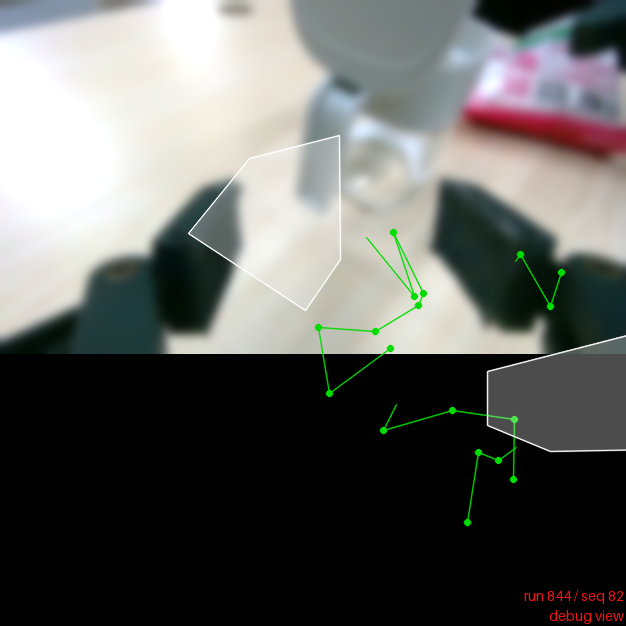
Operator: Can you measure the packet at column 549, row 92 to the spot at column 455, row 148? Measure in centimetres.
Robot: 8.2
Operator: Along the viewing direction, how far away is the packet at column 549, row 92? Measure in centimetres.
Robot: 24.9
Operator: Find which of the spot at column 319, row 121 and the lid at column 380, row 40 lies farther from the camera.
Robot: spot at column 319, row 121
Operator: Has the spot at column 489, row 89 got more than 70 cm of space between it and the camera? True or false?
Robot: False
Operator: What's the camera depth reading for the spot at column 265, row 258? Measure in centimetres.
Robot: 17.8
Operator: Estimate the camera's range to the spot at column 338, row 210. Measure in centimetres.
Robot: 20.7
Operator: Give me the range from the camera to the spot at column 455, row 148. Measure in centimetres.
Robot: 26.3
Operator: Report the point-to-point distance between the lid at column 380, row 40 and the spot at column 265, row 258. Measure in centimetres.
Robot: 12.5
